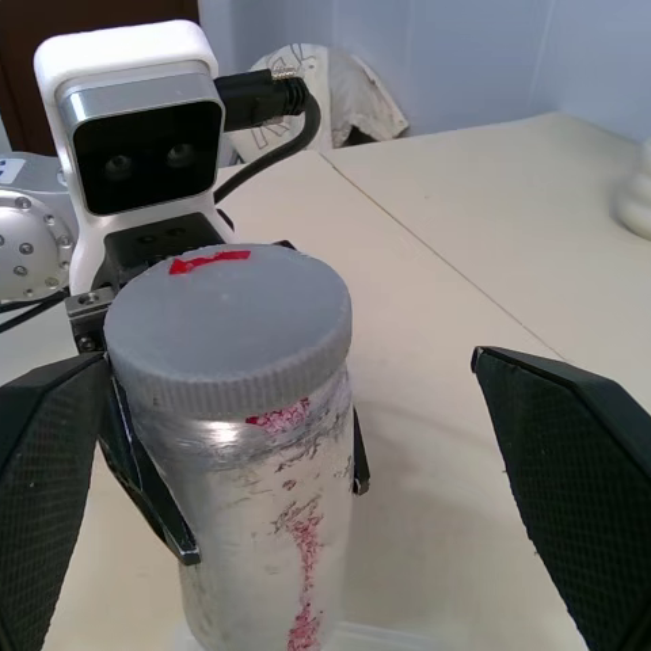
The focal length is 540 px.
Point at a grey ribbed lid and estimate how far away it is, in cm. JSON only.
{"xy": [236, 338], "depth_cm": 10.0}
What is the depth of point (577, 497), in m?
0.072
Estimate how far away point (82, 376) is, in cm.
8.9
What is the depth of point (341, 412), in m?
0.111
